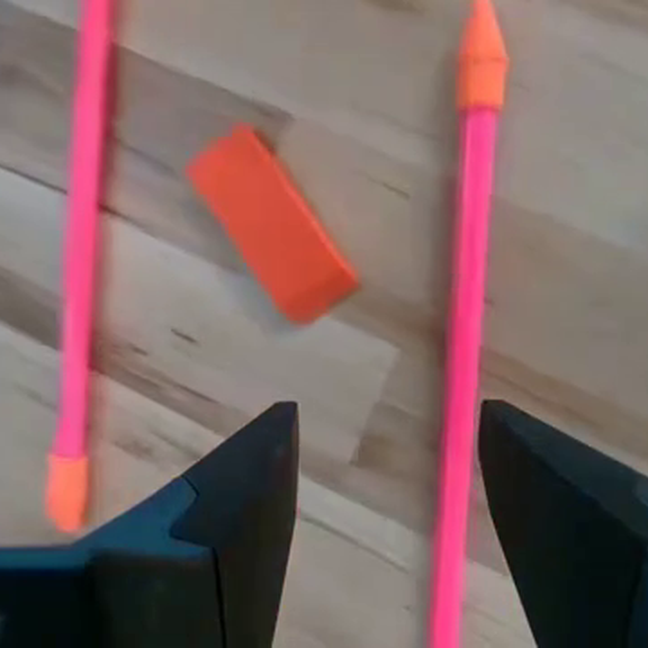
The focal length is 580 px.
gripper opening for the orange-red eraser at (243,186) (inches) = 0.8
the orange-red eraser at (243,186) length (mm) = 52
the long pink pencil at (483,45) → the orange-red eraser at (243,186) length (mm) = 66
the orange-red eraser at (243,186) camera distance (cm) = 15.0
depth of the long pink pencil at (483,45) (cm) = 13.2
